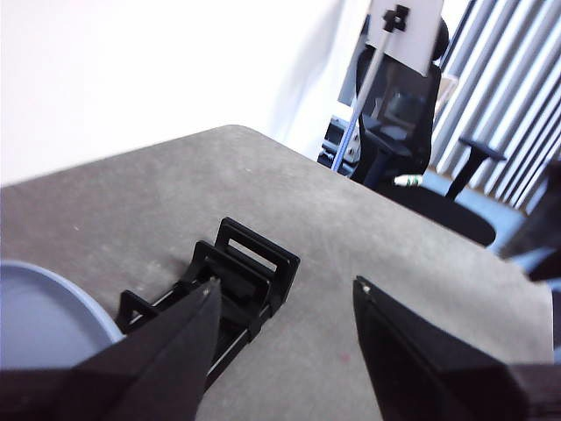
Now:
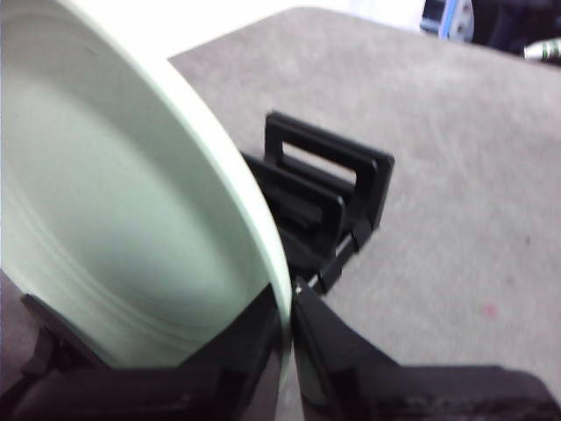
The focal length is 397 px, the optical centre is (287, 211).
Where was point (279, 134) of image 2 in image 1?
[228, 233]
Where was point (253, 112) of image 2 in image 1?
[202, 207]
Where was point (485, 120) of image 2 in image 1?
[356, 237]
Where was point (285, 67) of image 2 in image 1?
[225, 175]
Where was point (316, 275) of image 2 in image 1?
[246, 329]
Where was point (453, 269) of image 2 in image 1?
[327, 332]
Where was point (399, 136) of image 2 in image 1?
[302, 240]
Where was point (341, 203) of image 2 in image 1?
[268, 284]
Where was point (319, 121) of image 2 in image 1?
[249, 221]
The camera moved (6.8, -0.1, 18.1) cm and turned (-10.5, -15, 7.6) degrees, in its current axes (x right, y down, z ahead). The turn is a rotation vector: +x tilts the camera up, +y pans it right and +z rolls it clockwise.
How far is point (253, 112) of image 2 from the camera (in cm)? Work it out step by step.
Same point in image 1: (202, 207)
Lens distortion: small
Corrected for the turn = (202, 207) rotated by (10.5, 15, -7.6) degrees = (302, 138)
Parallax in x = 302 − 253 = 49 px
Pixels from centre = 302 − 287 = 15 px
Depth = (focal length × move right − pixels from centre × move ahead) ÷ parallax = (397 × 6.8 − 15 × 18.1) ÷ 49 = (2699.6 − 271.5) ÷ 49 = 2428.1 ÷ 49 = 49.6 cm
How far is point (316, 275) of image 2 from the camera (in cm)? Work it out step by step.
Same point in image 1: (246, 329)
Lens distortion: small
Corrected for the turn = (246, 329) rotated by (10.5, 15, -7.6) degrees = (361, 251)
Parallax in x = 361 − 316 = 45 px
Pixels from centre = 361 − 287 = 74 px
Depth = (focal length × move right − pixels from centre × move ahead) ÷ parallax = (397 × 6.8 − 74 × 18.1) ÷ 45 = (2699.6 − 1339.4) ÷ 45 = 1360.2 ÷ 45 = 30.2 cm
